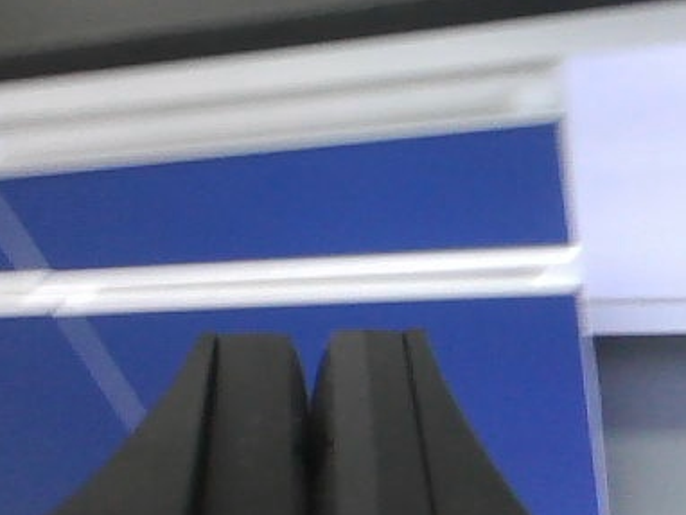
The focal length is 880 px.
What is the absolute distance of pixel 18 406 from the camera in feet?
2.730

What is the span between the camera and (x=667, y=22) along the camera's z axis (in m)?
0.419

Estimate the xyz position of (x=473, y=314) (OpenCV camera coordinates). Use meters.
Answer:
(0.092, 0.040, 0.640)

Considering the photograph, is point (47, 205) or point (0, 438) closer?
point (47, 205)

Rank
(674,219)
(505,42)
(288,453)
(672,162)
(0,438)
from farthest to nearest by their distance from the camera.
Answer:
(674,219) → (672,162) → (0,438) → (505,42) → (288,453)

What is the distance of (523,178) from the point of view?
1.762ft

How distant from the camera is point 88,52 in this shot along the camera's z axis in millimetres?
462

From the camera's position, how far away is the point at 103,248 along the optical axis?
0.639m

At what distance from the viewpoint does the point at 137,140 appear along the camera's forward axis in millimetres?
543

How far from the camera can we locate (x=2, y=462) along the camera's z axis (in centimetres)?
92.8

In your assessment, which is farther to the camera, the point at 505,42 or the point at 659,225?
the point at 659,225

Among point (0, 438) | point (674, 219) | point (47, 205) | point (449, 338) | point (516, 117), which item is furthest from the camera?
point (674, 219)

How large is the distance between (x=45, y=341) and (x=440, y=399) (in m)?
0.688

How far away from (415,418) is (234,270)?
545mm

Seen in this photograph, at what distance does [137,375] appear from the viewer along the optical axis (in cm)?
76.9

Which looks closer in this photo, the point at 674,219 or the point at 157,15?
the point at 157,15

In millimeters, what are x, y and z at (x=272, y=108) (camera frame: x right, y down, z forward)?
(-42, -87, 511)

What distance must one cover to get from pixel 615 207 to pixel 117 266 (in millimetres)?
621

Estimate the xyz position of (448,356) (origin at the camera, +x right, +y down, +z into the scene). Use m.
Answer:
(0.078, 0.073, 0.679)

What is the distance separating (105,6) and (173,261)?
0.215m

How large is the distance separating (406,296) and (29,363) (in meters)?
0.350

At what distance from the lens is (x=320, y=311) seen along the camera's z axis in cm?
65.9

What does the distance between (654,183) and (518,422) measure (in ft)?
1.277
